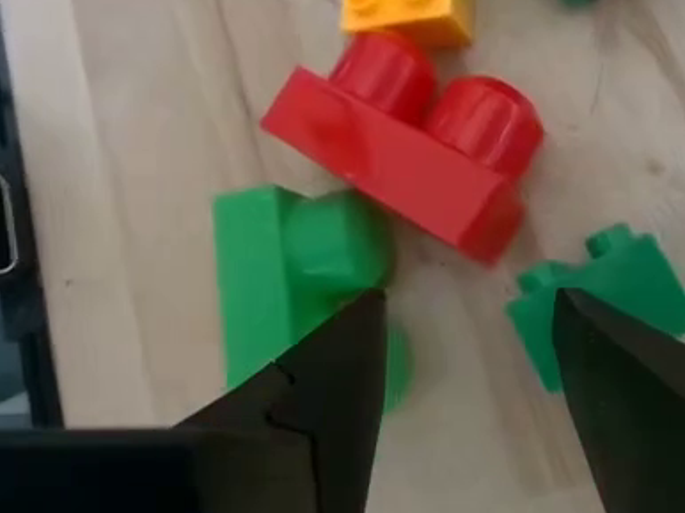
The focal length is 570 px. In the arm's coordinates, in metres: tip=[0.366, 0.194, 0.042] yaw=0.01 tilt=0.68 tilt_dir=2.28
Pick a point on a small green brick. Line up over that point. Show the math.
Small green brick: pixel (627, 277)
Going straight down, the gripper lands at: (496, 308)
Gap right in the image ≈ 0.026 m
Gap up in the image ≈ 0.007 m
Image right, in the arm's axes = (cos(yaw), sin(yaw)) = (cos(0.01), sin(0.01)) = (1.000, 0.010)
Image up, in the arm's axes = (-sin(yaw), cos(yaw)) = (-0.010, 1.000)
Move = gap right × image right + gap up × image up = 0.026 × (1.000, 0.010) + 0.007 × (-0.010, 1.000) = (0.026, 0.007) m
New position = tip + move = (0.366, 0.194) + (0.026, 0.007) = (0.392, 0.201) m
Length of the move = √(0.026² + 0.007²) = 0.027 m
Lined up already (within 0.02 m)? 0.027 ≥ 0.02, so no
